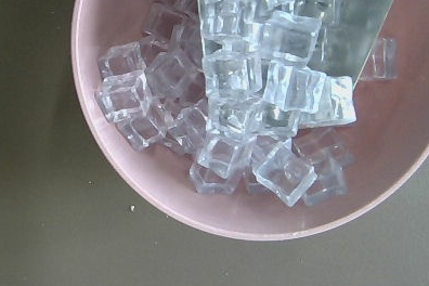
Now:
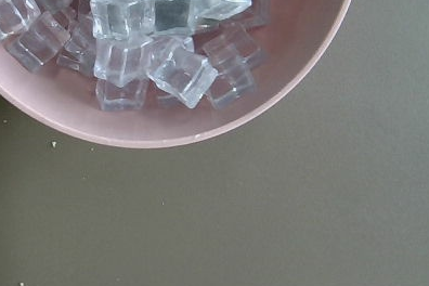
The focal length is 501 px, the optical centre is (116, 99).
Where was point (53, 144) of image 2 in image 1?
[132, 208]
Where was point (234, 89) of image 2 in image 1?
[325, 189]
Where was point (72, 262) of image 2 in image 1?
out of view
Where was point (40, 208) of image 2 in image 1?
[112, 266]
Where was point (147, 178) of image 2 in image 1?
[215, 248]
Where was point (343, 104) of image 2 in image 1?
[405, 198]
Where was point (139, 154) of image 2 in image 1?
hidden
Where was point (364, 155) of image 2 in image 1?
[419, 247]
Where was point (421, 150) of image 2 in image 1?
out of view
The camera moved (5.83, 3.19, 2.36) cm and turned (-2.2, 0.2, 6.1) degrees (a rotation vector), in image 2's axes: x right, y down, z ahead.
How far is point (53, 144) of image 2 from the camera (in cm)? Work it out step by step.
In image 1: (132, 208)
Lens distortion: small
Corrected for the turn = (132, 208) rotated by (2.2, -0.2, -6.1) degrees = (141, 186)
Parallax in x = 141 - 53 = 88 px
Pixels from centre = 141 - 116 = 25 px
Depth = (focal length * move right - pixels from centre * move ahead) / parallax = (501 * 5.83 - 25 * 2.36) / 88 = (2920.83 - 59) / 88 = 2861.83 / 88 = 32.5 cm
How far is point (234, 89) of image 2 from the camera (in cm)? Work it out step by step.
In image 1: (325, 189)
Lens distortion: small
Corrected for the turn = (325, 189) rotated by (2.2, -0.2, -6.1) degrees = (329, 147)
Parallax in x = 329 - 234 = 95 px
Pixels from centre = 329 - 116 = 213 px
Depth = (focal length * move right - pixels from centre * move ahead) / parallax = (501 * 5.83 - 213 * 2.36) / 95 = (2920.83 - 502.68) / 95 = 2418.15 / 95 = 25.5 cm
